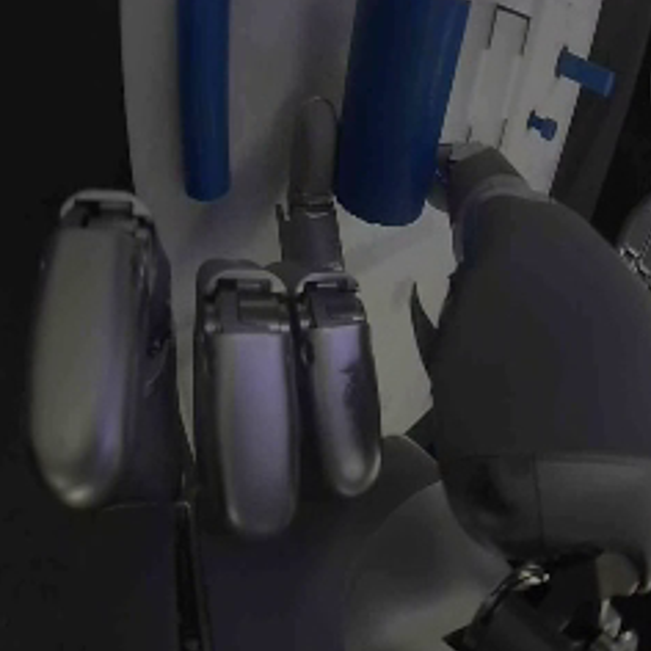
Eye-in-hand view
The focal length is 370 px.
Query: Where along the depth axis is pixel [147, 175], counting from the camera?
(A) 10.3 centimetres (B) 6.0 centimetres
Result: (A)
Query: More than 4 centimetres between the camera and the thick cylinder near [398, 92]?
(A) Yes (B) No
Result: (A)
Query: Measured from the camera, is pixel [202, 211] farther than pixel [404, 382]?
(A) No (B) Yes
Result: (A)
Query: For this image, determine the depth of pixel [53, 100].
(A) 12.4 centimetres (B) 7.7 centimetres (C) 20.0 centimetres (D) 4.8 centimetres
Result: (B)
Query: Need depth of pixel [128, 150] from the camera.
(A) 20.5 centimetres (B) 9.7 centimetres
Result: (B)
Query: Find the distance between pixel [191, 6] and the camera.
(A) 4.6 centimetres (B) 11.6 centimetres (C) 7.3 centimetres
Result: (C)
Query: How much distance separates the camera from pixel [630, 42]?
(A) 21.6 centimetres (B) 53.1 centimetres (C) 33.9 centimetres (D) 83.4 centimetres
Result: (C)
